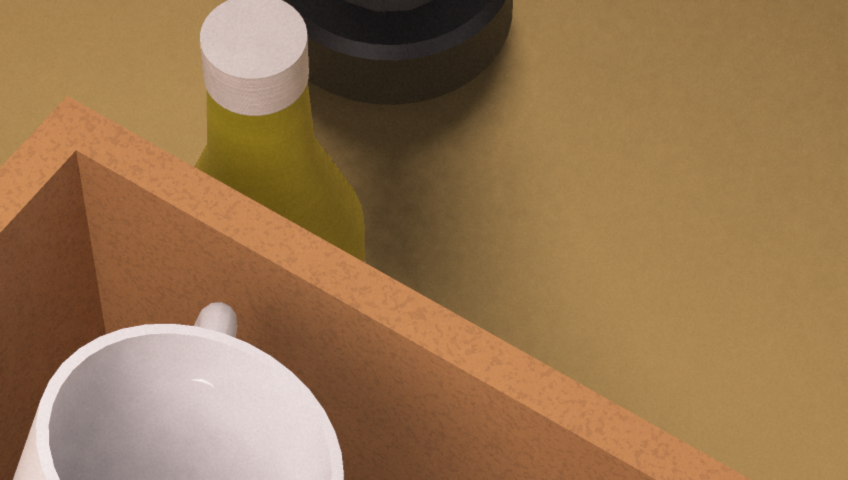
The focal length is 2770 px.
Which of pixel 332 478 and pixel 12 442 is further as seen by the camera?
pixel 12 442

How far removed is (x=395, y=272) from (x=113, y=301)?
0.664 feet

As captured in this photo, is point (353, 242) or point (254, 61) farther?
point (353, 242)

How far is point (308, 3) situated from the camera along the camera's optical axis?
1.03 metres

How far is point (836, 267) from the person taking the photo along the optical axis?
1.01 m

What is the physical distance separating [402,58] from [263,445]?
342mm

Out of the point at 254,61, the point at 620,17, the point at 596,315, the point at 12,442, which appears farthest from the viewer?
the point at 620,17

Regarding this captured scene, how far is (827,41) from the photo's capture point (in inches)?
42.10

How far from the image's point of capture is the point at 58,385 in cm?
66.4

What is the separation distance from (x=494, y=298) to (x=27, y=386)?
23.8 cm

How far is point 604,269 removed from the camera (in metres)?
1.01

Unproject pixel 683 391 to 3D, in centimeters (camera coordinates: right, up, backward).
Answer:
(9.2, -5.4, -97.9)

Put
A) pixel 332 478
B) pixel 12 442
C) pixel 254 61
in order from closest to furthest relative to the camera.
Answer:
pixel 332 478 < pixel 254 61 < pixel 12 442

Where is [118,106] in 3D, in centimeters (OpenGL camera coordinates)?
(-11.6, 5.1, -104.9)

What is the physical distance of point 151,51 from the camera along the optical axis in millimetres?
1064

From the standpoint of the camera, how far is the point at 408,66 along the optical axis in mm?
1027

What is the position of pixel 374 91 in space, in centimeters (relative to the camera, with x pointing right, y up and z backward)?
(-1.9, 5.6, -103.9)

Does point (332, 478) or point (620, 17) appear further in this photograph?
point (620, 17)

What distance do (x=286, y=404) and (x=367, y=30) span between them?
35.6cm

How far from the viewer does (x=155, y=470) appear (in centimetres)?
72.8

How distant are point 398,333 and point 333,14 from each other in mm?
319

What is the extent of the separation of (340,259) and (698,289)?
287 mm

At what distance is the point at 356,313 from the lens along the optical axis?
73.7cm
